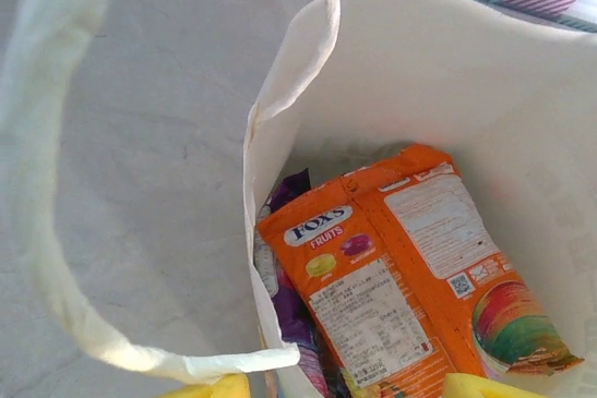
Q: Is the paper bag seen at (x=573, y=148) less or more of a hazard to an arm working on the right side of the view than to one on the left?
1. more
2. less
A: 1. more
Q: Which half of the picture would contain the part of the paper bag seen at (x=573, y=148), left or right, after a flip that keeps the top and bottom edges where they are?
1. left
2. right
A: 1. left
